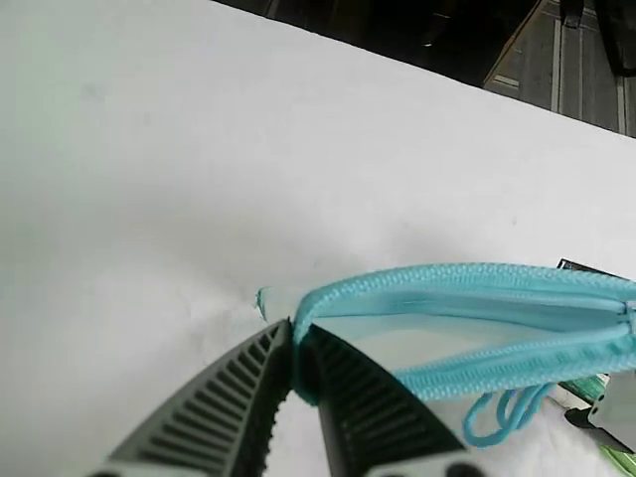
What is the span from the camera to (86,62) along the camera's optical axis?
1.395 feet

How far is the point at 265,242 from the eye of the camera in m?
0.374

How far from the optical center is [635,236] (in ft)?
1.346

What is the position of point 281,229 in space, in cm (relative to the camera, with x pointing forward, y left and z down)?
(38.0, 3.1, -1.1)

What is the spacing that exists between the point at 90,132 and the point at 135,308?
167 mm

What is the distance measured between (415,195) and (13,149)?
352mm

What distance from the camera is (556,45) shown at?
1.578 m

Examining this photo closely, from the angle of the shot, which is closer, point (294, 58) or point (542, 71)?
point (294, 58)

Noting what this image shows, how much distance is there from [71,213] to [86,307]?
0.082m

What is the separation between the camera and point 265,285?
363mm

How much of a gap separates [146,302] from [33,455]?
126 mm

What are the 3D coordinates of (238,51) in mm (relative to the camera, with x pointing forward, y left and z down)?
(444, 79, -188)

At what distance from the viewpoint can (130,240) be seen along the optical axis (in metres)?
0.366

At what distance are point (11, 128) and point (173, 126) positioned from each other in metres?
0.138

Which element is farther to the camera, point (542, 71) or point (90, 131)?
point (542, 71)

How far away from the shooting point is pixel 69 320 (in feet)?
1.123

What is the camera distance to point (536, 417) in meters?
0.347

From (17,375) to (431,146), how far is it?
387mm

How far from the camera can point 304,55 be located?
449mm

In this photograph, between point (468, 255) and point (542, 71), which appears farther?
point (542, 71)

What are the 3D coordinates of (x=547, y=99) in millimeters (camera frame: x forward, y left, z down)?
(1488, -756, -468)
